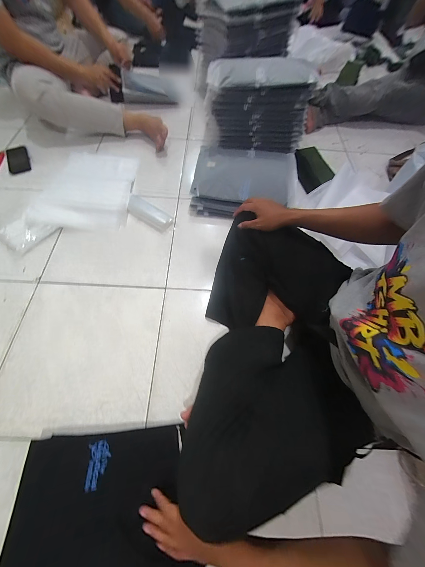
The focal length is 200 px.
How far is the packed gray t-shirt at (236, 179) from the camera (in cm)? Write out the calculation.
Opposite edges: (194, 172), (291, 182)
True span ~ 38.7 cm
Span in pixels = sqrt((291 - 194)**2 + (182 - 172)**2) = 98 px
Distance from the camera = focal length * true span / span in pixels = 200 * 38.7 / 98 = 79.0 cm
